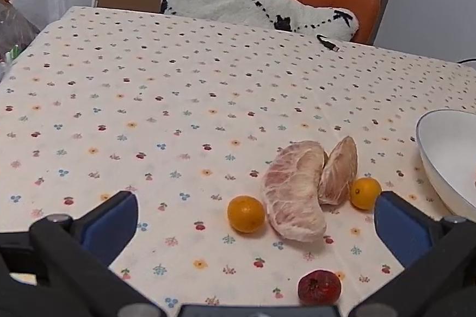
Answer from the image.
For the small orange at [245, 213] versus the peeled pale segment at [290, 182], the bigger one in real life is the peeled pale segment.
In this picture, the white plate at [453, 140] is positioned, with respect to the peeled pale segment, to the right.
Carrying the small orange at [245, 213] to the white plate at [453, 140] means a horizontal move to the right in the frame.
